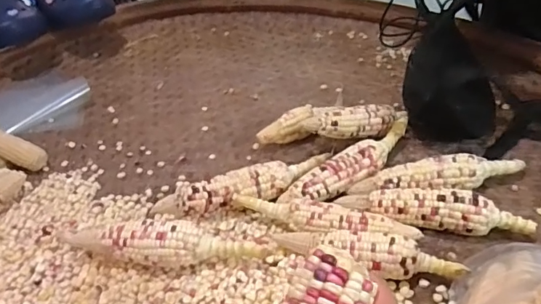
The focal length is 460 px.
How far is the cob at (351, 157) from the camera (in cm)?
64.6
